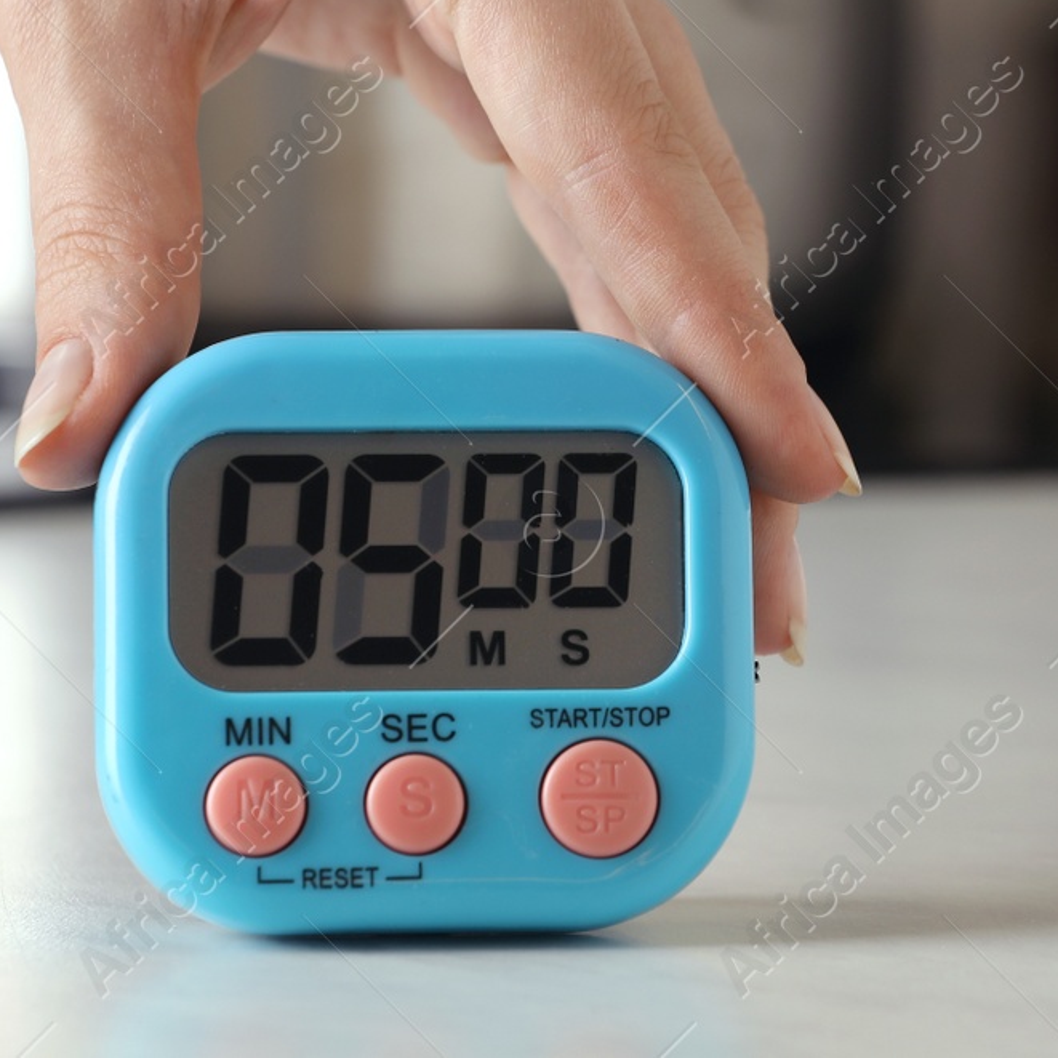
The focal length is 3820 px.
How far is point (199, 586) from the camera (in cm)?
39.0
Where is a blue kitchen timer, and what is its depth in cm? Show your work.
Pixel: (423, 634)
Opposite edges: (101, 644), (751, 618)
Size in pixels = sqrt((751 - 101)^2 + (644 - 618)^2) = 651 px
Actual size ≈ 6.6 cm
Depth = focal length * actual size / size in pixels = 3820 * 6.6 / 651 = 38.7 cm
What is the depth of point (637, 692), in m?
0.395
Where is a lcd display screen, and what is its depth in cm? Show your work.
Pixel: (426, 559)
Opposite edges: (170, 565), (682, 559)
Size in pixels = sqrt((682 - 170)^2 + (565 - 559)^2) = 512 px
Actual size ≈ 5.2 cm
Depth = focal length * actual size / size in pixels = 3820 * 5.2 / 512 = 38.8 cm
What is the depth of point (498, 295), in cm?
62.5
